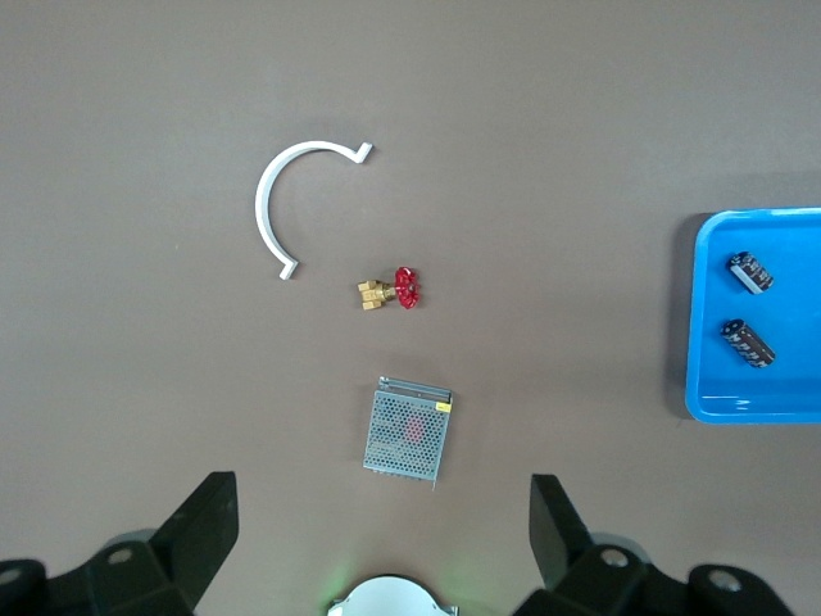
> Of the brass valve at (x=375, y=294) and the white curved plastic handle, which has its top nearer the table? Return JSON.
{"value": "white curved plastic handle"}
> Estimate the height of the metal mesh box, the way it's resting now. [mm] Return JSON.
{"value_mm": 39}
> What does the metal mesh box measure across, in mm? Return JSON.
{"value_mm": 96}
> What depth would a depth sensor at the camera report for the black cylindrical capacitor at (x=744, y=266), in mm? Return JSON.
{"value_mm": 581}
